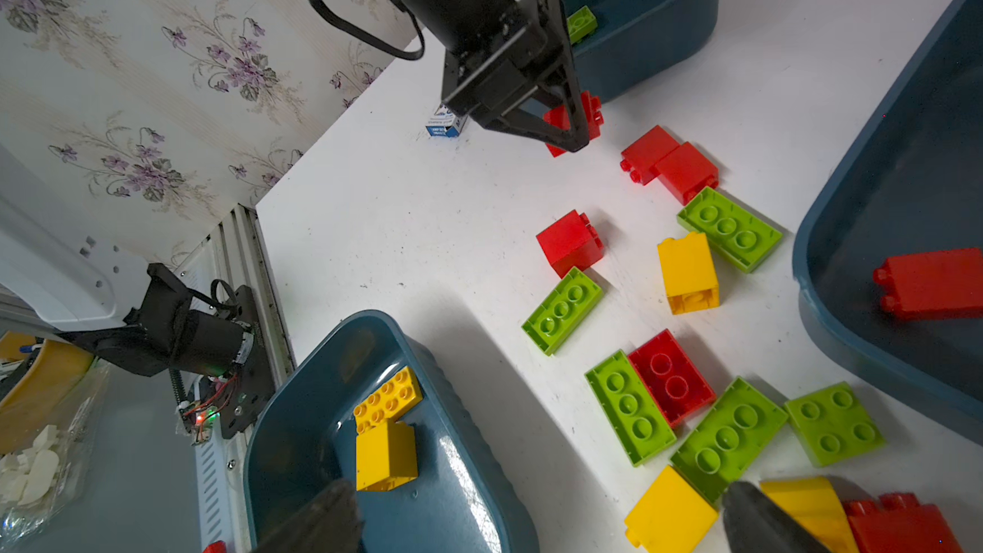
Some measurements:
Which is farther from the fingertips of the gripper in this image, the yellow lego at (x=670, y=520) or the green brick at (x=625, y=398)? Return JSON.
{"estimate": "green brick"}
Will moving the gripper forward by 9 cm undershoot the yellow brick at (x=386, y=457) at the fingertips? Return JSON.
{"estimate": true}
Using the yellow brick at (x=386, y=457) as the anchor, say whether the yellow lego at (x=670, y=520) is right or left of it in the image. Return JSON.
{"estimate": "right"}
